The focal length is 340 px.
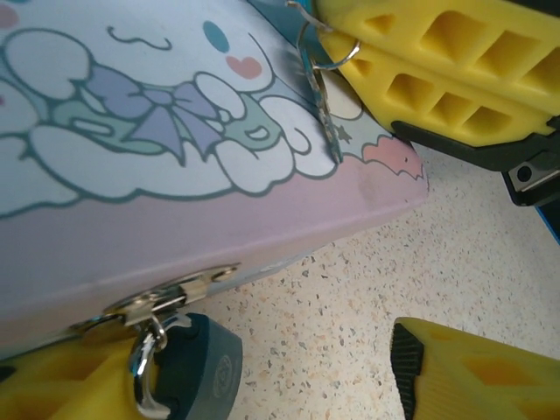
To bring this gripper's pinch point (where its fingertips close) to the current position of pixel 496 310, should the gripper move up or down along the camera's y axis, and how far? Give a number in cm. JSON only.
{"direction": "down", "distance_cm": 4.5}

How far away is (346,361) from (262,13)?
5.45 inches

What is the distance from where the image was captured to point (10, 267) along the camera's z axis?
3.3 centimetres

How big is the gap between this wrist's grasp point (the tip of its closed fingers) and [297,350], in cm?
5.1

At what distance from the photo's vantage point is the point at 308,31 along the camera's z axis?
88 mm

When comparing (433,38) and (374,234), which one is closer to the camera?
(433,38)

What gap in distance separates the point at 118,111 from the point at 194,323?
0.057m

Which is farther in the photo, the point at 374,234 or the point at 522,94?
the point at 374,234

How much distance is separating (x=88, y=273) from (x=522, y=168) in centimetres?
14.3

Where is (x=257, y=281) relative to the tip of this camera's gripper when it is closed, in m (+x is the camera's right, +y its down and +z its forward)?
(-0.011, -0.004, 0.049)

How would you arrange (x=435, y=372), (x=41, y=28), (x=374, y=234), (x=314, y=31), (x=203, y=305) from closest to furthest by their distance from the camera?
(x=41, y=28), (x=435, y=372), (x=314, y=31), (x=203, y=305), (x=374, y=234)

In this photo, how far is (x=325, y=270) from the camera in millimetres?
169

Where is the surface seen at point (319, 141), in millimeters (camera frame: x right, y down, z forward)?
(9, -15, 76)

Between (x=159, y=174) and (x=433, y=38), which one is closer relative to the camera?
(x=159, y=174)

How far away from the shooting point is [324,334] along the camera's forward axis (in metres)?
0.150

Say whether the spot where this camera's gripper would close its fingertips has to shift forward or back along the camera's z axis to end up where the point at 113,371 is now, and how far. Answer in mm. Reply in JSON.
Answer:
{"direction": "back", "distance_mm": 31}

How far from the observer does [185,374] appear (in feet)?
0.253

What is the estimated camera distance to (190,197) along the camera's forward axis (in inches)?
1.90

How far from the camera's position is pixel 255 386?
4.77 inches

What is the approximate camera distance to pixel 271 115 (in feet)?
0.226

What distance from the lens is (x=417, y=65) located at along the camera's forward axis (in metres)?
0.079

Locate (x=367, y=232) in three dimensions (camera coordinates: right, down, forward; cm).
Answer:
(5.3, 1.4, 20.6)

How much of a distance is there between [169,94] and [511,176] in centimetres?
13.0

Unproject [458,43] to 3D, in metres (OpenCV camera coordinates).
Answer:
(0.039, -0.036, 0.074)

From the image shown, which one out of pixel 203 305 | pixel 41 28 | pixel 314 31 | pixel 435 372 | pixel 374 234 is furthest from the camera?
pixel 374 234

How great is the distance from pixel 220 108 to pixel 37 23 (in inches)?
1.09

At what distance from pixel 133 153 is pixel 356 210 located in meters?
0.046
